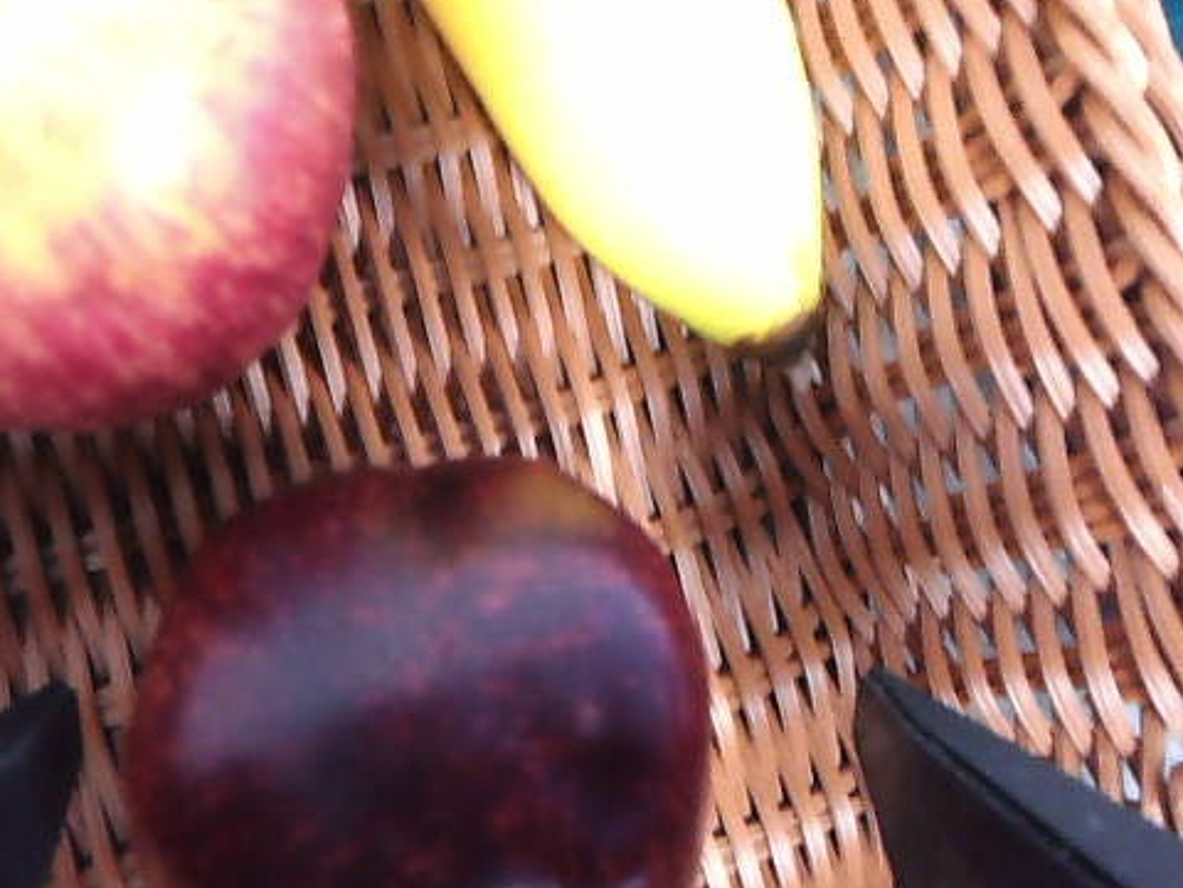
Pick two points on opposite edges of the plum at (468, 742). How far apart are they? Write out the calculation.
True size ~ 5.9 cm
Edge pixels: (124, 742), (711, 742)
Size in the image = 711 - 124 = 587 px
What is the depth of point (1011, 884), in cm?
9.2
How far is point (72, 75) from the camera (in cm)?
9.3
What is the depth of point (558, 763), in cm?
10.1
